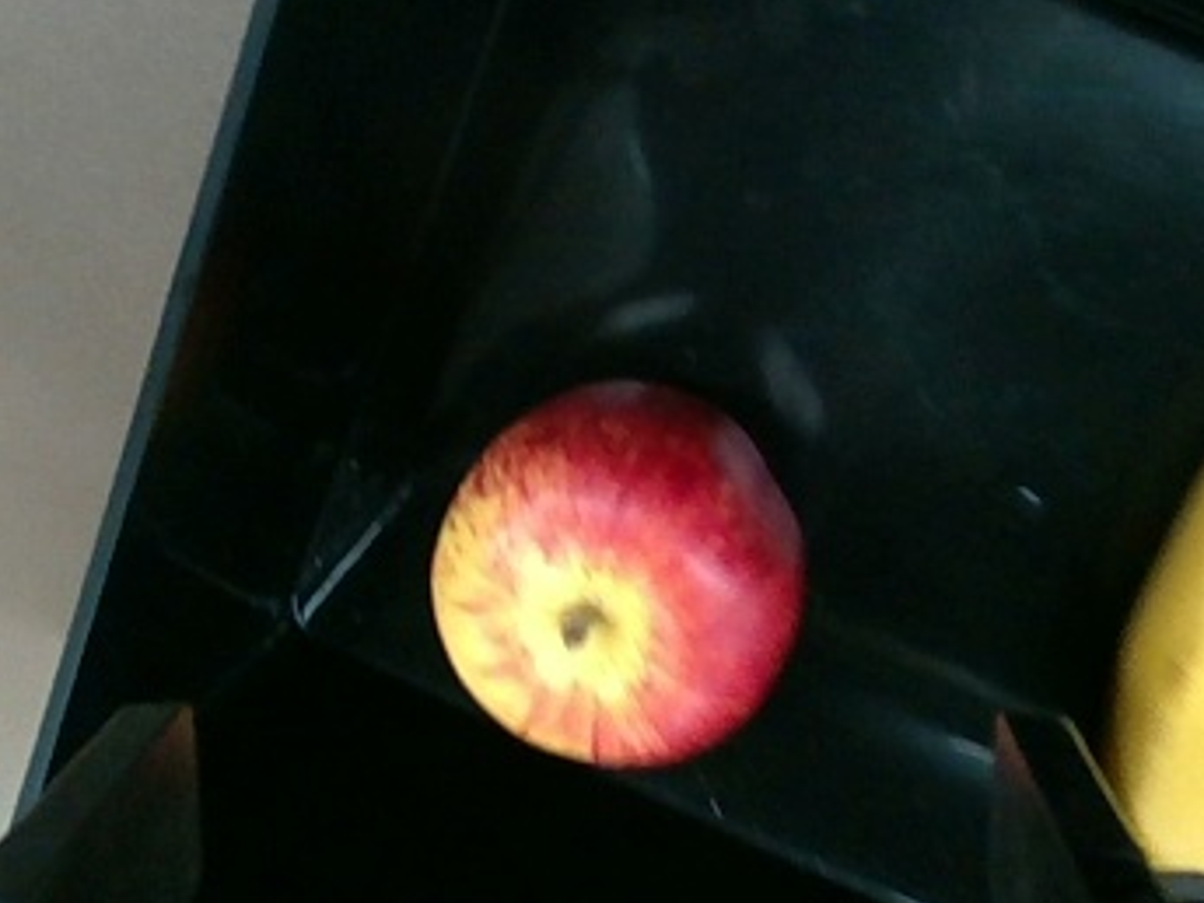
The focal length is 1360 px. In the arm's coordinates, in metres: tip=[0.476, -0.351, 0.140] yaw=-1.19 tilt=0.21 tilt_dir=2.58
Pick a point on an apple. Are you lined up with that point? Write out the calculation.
Apple: at (617, 575)
Spot straight below the gripper: (712, 494)
Error right in the picture ~ -0.016 m
Error up in the picture ~ -0.013 m
Picture right, in the arm's axes = (cos(yaw), sin(yaw)) = (cos(-1.19), sin(-1.19)) = (0.372, -0.928)
Picture up, in the arm's axes = (-sin(yaw), cos(yaw)) = (0.928, 0.372)
Move = error right * picture right + error up * picture up = -0.016 * (0.372, -0.928) + (-0.013) * (0.928, 0.372) = (-0.018, 0.010) m
New position = tip + move = (0.476, -0.351) + (-0.018, 0.010) = (0.458, -0.341) m
Distance to move = sqrt((-0.018)**2 + 0.010**2) = 0.021 m
Lined up (within 0.02 m)? 0.021 >= 0.02, so no
